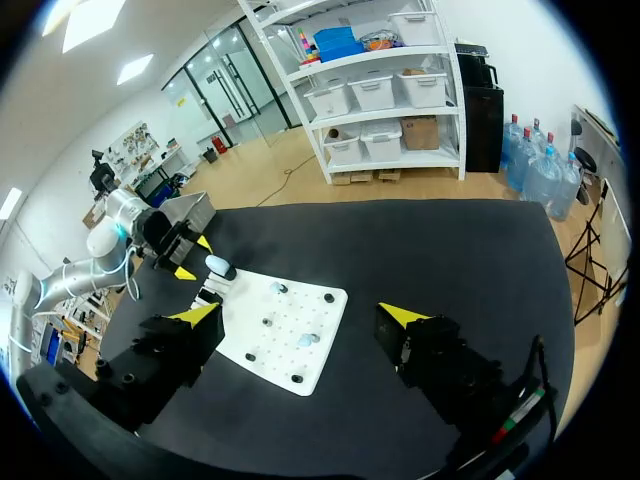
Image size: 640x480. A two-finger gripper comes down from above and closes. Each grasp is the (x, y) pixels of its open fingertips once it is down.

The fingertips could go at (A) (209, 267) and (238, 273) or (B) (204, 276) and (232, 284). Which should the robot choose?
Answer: A

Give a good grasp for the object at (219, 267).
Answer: [[217, 280], [228, 259]]

